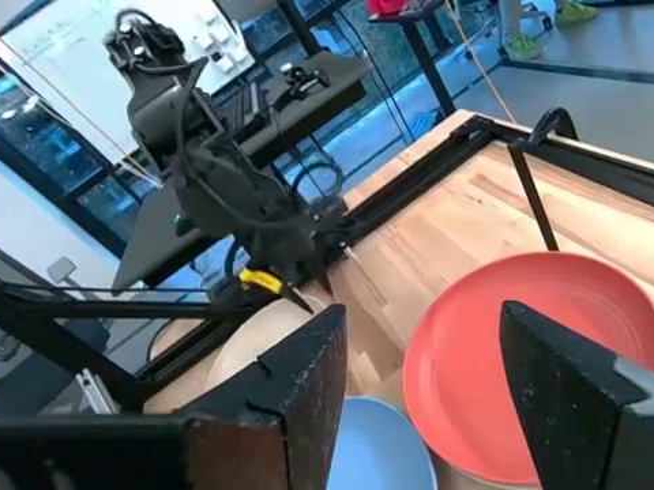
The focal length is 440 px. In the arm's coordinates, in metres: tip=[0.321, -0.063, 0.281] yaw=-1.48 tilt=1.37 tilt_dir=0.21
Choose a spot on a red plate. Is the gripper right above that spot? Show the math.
Red plate: pixel (473, 350)
Going straight down, the gripper lands: below the picture
Offset right in the picture ≈ -0.047 m
Offset up in the picture ≈ 0.187 m
Picture right, in the arm's axes = (cos(yaw), sin(yaw)) = (cos(-1.48), sin(-1.48)) = (0.091, -0.996)
Picture up, in the arm's axes = (-sin(yaw), cos(yaw)) = (0.996, 0.091)
Move = offset right × picture right + offset up × picture up = -0.047 × (0.091, -0.996) + 0.187 × (0.996, 0.091) = (0.182, 0.064) m
Target = tip + move = (0.321, -0.063) + (0.182, 0.064) = (0.503, 0.001) m
Length of the move = √(0.182² + 0.064²) = 0.193 m
Lined up (within 0.02 m)? 0.193 ≥ 0.02, so no
